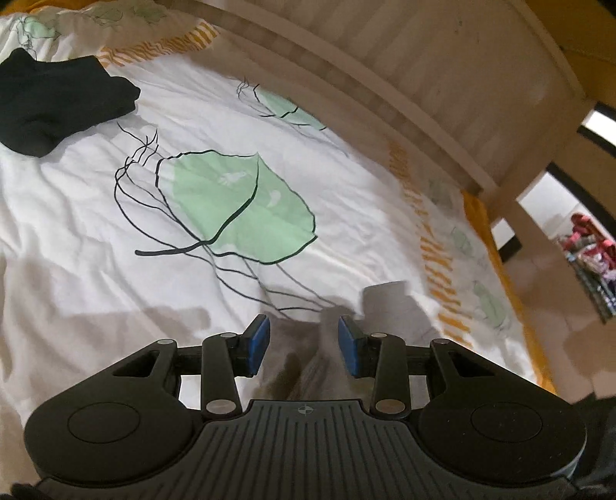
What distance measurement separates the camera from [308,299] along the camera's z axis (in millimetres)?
314

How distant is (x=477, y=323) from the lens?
0.506 metres

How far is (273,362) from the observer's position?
0.773 ft

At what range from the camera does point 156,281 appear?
224 mm

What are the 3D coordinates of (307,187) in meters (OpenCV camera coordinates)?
(0.005, -0.124, 0.499)

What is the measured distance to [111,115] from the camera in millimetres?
304

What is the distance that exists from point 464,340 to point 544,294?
640 mm

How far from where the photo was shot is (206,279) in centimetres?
25.6

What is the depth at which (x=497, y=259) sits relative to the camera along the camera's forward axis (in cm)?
90.9

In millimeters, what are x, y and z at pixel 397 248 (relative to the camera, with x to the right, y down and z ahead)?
(182, -17, 541)

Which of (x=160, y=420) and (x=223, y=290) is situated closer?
(x=160, y=420)

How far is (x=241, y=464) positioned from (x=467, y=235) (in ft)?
3.379

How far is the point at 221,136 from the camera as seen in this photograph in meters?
0.448

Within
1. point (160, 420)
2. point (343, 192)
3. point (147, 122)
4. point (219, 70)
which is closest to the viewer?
point (160, 420)

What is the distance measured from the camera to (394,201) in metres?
0.653

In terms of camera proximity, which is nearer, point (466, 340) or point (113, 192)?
point (113, 192)

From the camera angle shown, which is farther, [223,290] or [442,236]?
[442,236]

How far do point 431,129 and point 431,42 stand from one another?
1.248ft

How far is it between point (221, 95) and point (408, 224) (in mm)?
521

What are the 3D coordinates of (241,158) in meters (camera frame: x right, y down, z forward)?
(-0.105, -0.165, 0.451)

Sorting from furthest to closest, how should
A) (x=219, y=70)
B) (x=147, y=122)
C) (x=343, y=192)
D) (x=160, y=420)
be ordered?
(x=219, y=70), (x=343, y=192), (x=147, y=122), (x=160, y=420)

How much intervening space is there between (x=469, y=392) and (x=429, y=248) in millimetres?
606

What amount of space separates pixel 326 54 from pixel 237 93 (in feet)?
1.587
